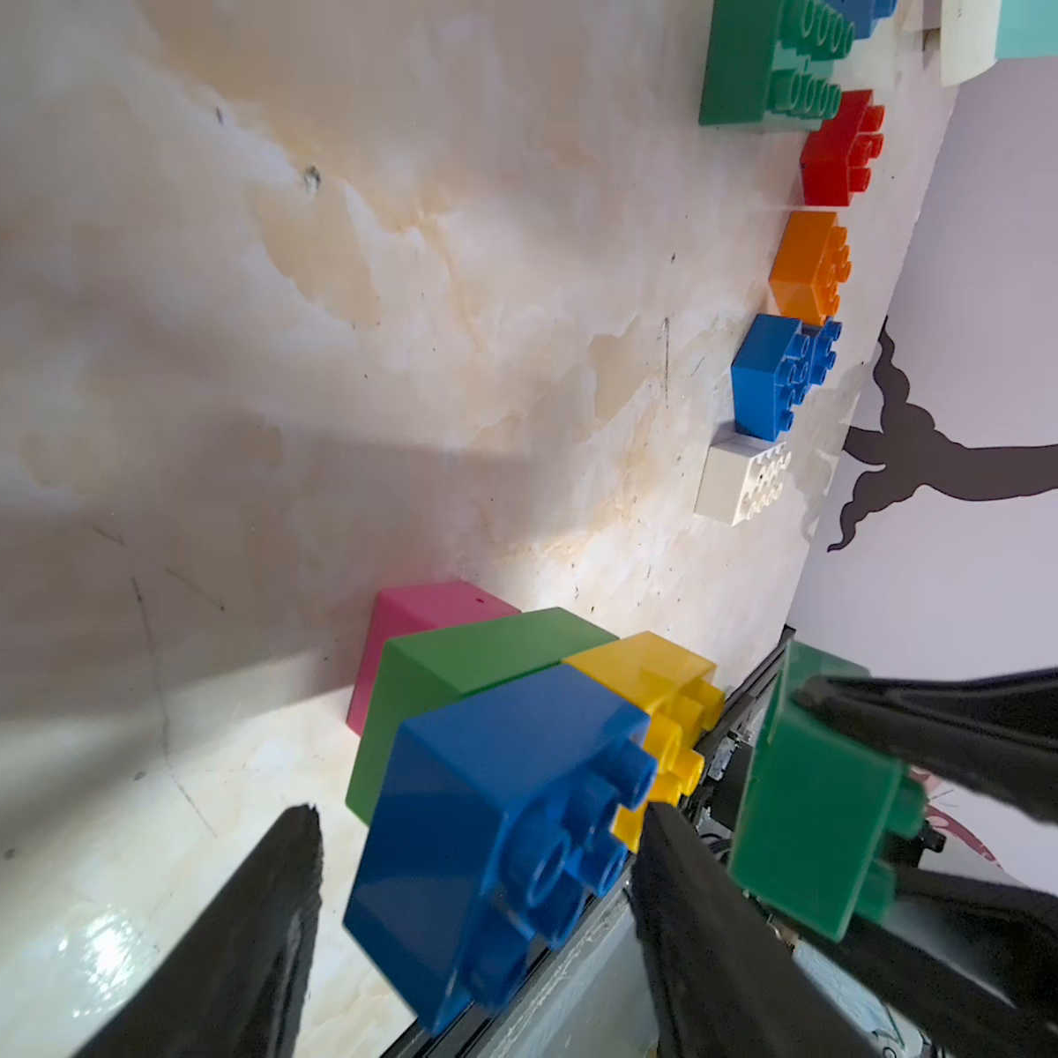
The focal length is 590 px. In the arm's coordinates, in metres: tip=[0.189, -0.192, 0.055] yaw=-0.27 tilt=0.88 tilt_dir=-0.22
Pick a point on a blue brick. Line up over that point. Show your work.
Blue brick: pixel (516, 769)
Where the gripper would land: (472, 842)
Error right in the image: about -0.001 m
Error up in the image: about 0.022 m
Image right, in the arm's axes = (cos(yaw), sin(yaw)) = (cos(-0.27), sin(-0.27)) = (0.964, -0.267)
Image up, in the arm's axes = (-sin(yaw), cos(yaw)) = (0.267, 0.964)
Move = error right * image right + error up * image up = -0.001 * (0.964, -0.267) + 0.022 * (0.267, 0.964) = (0.005, 0.021) m
New position = tip + move = (0.189, -0.192) + (0.005, 0.021) = (0.194, -0.171) m
Distance to move = sqrt(0.005^2 + 0.021^2) = 0.022 m
Lined up already (within 0.02 m)? 0.022 >= 0.02, so no
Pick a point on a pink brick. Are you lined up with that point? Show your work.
Pink brick: pixel (416, 607)
Where the gripper would land: (472, 842)
Error right in the image: about 0.024 m (measured in the arm's xy plane; from this camera angle, the point appears left of the landing spot)
Error up in the image: about 0.015 m
Image right, in the arm's axes = (cos(yaw), sin(yaw)) = (cos(-0.27), sin(-0.27)) = (0.964, -0.267)
Image up, in the arm's axes = (-sin(yaw), cos(yaw)) = (0.267, 0.964)
Move = error right * image right + error up * image up = 0.024 * (0.964, -0.267) + 0.015 * (0.267, 0.964) = (0.027, 0.008) m
New position = tip + move = (0.189, -0.192) + (0.027, 0.008) = (0.216, -0.184) m
Distance to move = sqrt(0.027^2 + 0.008^2) = 0.028 m
Lined up (within 0.02 m)? 0.028 >= 0.02, so no
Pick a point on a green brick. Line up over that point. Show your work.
Green brick: pixel (828, 791)
Where the gripper would land: (472, 842)
Error right in the image: about 0.046 m
Error up in the image: about 0.000 m
Image right, in the arm's axes = (cos(yaw), sin(yaw)) = (cos(-0.27), sin(-0.27)) = (0.964, -0.267)
Image up, in the arm's axes = (-sin(yaw), cos(yaw)) = (0.267, 0.964)
Move = error right * image right + error up * image up = 0.046 * (0.964, -0.267) + 0.000 * (0.267, 0.964) = (0.044, -0.012) m
New position = tip + move = (0.189, -0.192) + (0.044, -0.012) = (0.233, -0.204) m
Distance to move = sqrt(0.044^2 + (-0.012)^2) = 0.046 m
Lined up already (within 0.02 m)? 0.046 >= 0.02, so no
